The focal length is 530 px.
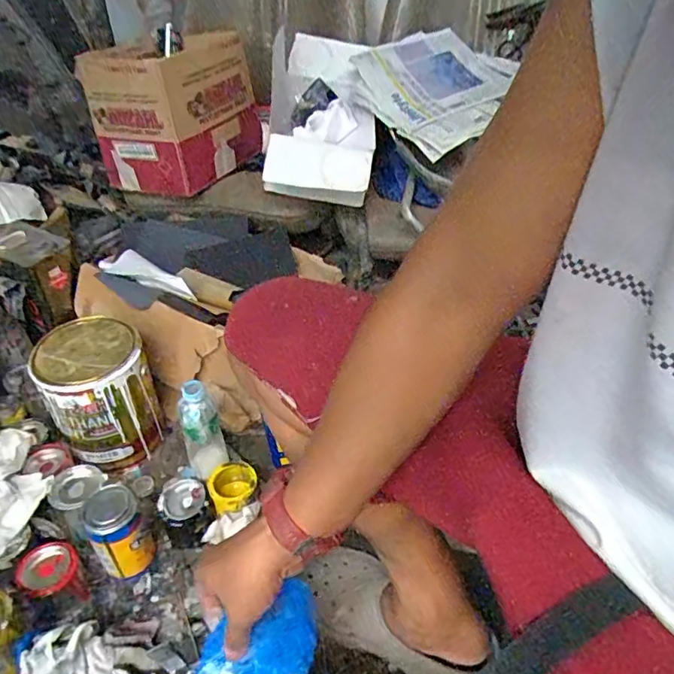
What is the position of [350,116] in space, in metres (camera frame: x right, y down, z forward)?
(0.029, -0.489, 1.184)

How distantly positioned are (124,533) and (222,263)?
2.124ft

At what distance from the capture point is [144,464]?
2.982 ft

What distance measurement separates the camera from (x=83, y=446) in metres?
0.85

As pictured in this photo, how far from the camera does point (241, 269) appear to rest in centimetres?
121.4

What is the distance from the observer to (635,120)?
236 millimetres

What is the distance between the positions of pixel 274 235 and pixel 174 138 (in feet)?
0.96

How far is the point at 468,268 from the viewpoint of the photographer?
343mm

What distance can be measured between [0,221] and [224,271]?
435 millimetres

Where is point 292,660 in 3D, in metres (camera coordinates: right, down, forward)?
(-0.038, 0.278, 0.458)

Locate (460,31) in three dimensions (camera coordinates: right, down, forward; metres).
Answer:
(0.285, -0.704, 1.231)

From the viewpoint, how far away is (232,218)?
1185 mm

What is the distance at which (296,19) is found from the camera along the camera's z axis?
1.29m

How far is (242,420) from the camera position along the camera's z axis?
959 mm

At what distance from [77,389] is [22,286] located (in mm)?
332

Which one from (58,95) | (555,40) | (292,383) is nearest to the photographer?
(555,40)

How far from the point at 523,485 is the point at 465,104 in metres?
0.92

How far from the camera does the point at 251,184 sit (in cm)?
130.4

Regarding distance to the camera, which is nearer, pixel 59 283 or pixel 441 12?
pixel 59 283

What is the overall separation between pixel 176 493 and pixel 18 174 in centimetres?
78.4

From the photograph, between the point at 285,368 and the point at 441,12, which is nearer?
the point at 285,368

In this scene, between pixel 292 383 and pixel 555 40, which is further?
pixel 292 383

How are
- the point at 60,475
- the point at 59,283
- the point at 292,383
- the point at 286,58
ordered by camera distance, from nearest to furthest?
the point at 292,383 < the point at 60,475 < the point at 59,283 < the point at 286,58
